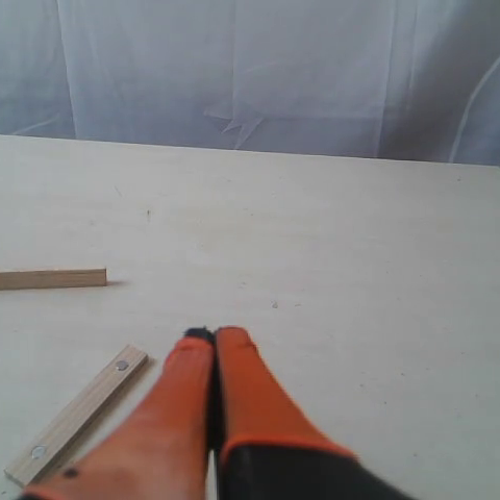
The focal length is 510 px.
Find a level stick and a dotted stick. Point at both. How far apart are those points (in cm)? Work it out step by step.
Level stick: pixel (35, 277), depth ≈ 41.9 cm
Dotted stick: pixel (76, 416), depth ≈ 31.7 cm
Difference in the image plane ≈ 9.7 cm
Depth difference = 41.9 - 31.7 = 10.2 cm
Total distance = sqrt(difference in the image plane^2 + depth difference^2) = sqrt(9.7^2 + 10.2^2) = 14.1 cm
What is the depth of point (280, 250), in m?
0.49
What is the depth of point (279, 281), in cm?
44.6
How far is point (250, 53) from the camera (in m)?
0.74
